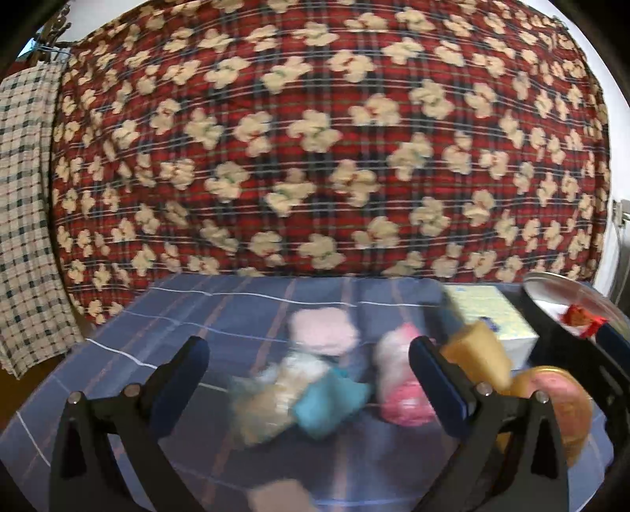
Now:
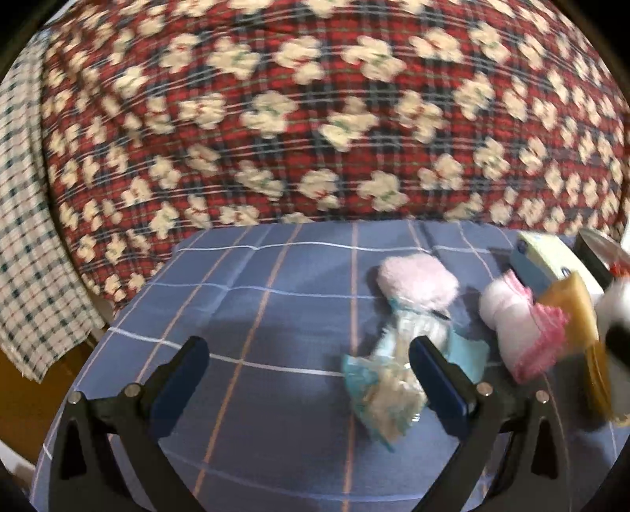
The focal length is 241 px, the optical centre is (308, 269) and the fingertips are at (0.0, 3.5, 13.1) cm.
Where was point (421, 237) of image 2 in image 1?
[350, 293]
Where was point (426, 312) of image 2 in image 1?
[313, 355]
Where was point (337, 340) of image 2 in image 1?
[241, 368]
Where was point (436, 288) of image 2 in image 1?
[330, 337]
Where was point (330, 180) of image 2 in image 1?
[274, 241]
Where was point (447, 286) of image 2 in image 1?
[342, 335]
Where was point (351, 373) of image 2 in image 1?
[232, 390]
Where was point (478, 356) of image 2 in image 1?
[357, 396]
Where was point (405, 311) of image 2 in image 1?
[292, 351]
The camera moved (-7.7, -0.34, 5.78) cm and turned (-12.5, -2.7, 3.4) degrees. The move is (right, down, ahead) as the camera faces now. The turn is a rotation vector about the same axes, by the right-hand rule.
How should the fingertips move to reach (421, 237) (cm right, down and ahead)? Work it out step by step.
Match in image 1: (350, 293)
Lens distortion: too large to triangulate
Depth ≈ 32.3 cm
Right of the camera ≈ 16.7 cm
Down from the camera ≈ -4.7 cm
From the fingertips = (right, down, depth) − fingertips = (16.7, -4.7, 32.3) − (0.0, 3.5, 13.1) = (16.7, -8.2, 19.2) cm
Would the fingertips close on that exact spot? no
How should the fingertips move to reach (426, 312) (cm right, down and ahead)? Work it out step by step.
Match in image 1: (313, 355)
Lens distortion: too large to triangulate
Depth ≈ 17.8 cm
Right of the camera ≈ 9.7 cm
Down from the camera ≈ 3.5 cm
From the fingertips = (right, down, depth) − fingertips = (9.7, 3.5, 17.8) − (0.0, 3.5, 13.1) = (9.7, 0.0, 4.7) cm
Would the fingertips close on that exact spot? no
